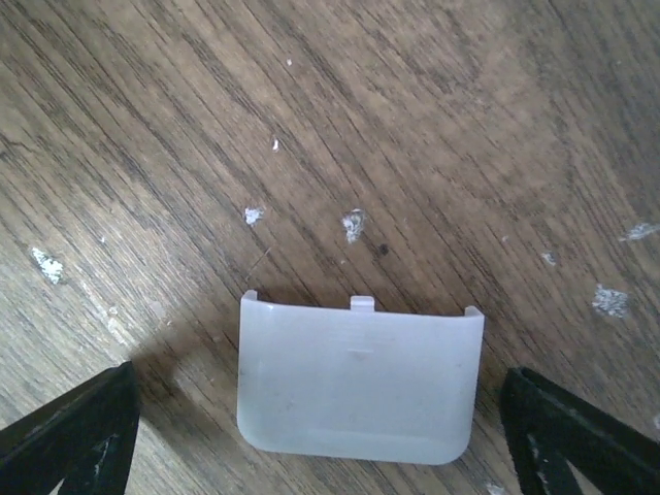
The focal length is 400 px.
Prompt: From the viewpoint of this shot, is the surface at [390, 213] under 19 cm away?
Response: Yes.

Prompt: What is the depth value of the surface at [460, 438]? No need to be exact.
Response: ~9 cm.

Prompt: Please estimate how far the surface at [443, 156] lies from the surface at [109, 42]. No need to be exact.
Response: ~8 cm.

